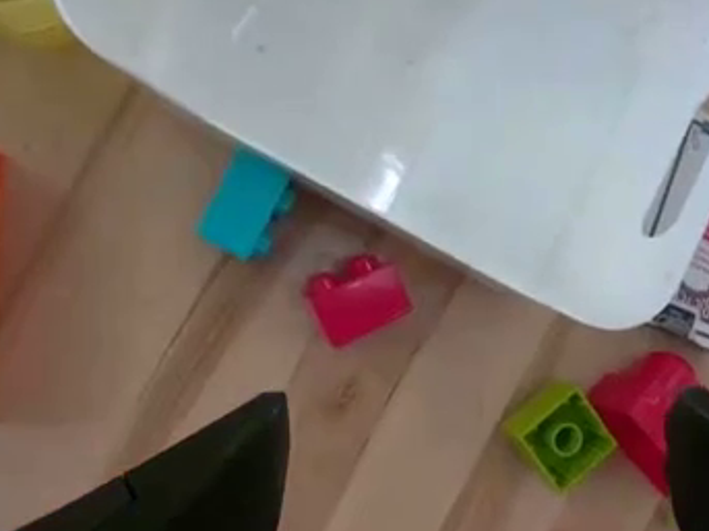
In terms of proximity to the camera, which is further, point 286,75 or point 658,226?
point 286,75

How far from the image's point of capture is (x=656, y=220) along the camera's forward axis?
0.737 feet

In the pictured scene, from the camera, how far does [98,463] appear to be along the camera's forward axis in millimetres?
251

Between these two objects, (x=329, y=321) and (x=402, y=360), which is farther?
(x=402, y=360)

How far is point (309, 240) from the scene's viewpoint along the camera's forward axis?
0.861 ft

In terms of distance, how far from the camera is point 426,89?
0.266 metres

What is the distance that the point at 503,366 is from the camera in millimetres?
276

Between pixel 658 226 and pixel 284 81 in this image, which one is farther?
pixel 284 81

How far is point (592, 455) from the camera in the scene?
0.861 feet

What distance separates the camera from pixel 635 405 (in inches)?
10.02

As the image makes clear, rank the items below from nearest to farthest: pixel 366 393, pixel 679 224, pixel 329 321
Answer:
pixel 679 224
pixel 329 321
pixel 366 393

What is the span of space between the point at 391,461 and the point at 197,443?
0.643 feet

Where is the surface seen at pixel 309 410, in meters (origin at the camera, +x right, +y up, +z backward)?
(-0.017, -0.057, -0.263)

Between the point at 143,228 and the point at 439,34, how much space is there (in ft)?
0.445

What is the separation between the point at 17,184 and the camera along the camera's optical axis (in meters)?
0.245

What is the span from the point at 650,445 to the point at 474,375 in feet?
0.249

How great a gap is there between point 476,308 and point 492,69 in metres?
0.097

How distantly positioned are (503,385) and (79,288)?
169 mm

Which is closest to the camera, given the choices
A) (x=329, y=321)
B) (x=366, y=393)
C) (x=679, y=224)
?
(x=679, y=224)

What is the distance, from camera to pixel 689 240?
0.667ft

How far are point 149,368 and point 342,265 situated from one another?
0.081 m

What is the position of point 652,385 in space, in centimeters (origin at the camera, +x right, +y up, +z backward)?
(12.0, -4.8, -25.9)

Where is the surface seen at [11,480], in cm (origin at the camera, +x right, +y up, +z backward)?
(-12.3, -7.7, -24.6)
